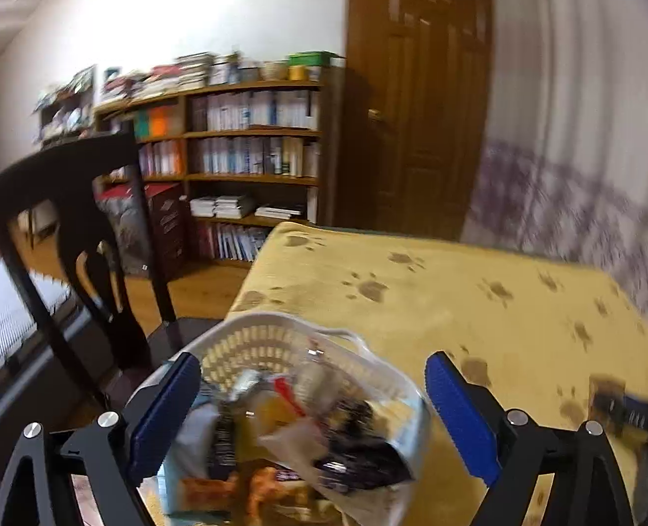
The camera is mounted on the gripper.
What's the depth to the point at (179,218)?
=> 170.7 cm
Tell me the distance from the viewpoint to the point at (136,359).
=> 62.4 cm
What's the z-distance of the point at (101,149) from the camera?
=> 48.3 cm
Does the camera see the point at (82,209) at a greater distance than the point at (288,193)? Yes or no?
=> No
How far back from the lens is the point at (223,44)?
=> 145.0 cm
